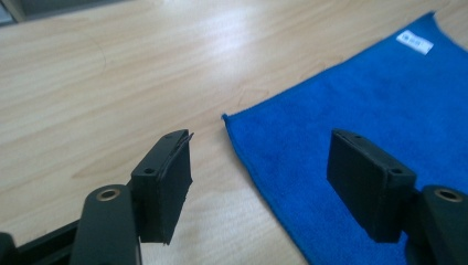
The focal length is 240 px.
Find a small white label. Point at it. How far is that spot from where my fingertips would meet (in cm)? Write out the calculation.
Where the fingertips would meet: pixel (254, 148), depth ≈ 11.4 cm
Small white label: pixel (414, 42), depth ≈ 27.2 cm
Ahead = object depth - fingertip depth = 27.2 - 11.4 = 15.8 cm
Right of the fingertips ≈ 19.6 cm
Down from the fingertips ≈ -11.0 cm
Total distance = √(ahead² + right² + down²) = √(15.8² + 19.6² + (-11.0)²) = 27.5 cm
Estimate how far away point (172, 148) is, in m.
0.09
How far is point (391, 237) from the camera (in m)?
0.07
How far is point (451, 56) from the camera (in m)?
0.26
